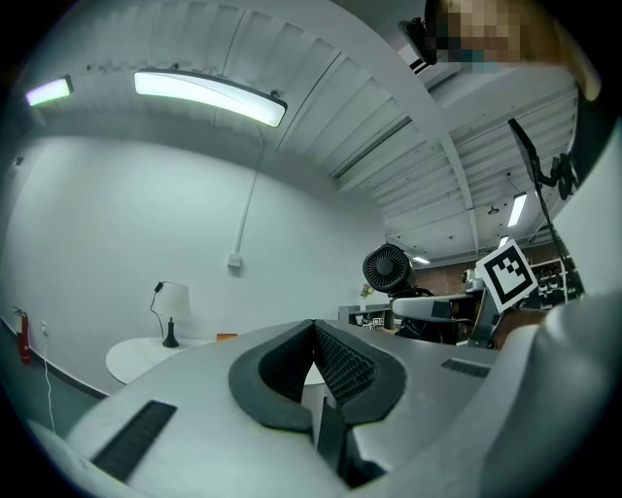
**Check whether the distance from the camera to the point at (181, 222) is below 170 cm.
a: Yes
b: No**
a

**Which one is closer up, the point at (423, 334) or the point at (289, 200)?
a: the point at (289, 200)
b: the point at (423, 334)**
b

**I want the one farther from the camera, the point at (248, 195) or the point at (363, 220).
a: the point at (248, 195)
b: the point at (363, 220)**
b

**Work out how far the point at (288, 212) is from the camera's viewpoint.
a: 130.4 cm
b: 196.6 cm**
a

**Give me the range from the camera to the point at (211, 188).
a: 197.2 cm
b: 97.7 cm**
b

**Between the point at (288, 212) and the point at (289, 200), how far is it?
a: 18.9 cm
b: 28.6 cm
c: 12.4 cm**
c

